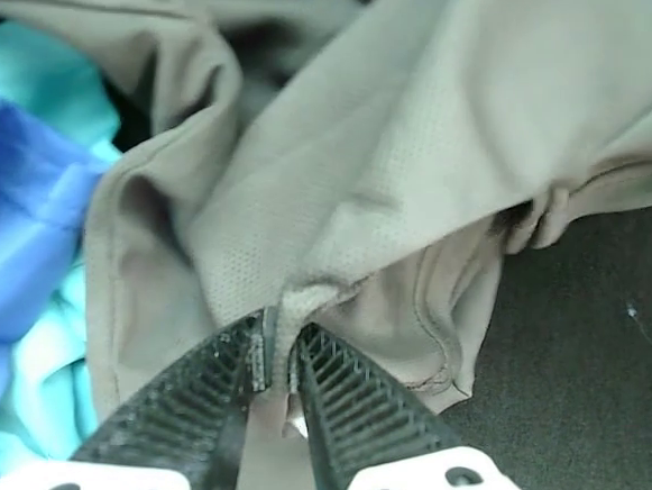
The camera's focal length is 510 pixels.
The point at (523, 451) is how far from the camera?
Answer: Roughly 22.4 centimetres.
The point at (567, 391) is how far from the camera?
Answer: Roughly 21.8 centimetres.
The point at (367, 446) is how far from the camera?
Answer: Roughly 8.9 centimetres.
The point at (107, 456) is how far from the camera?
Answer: Roughly 8.3 centimetres.
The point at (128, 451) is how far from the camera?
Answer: Roughly 8.4 centimetres.
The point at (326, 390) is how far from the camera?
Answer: Roughly 10.3 centimetres.
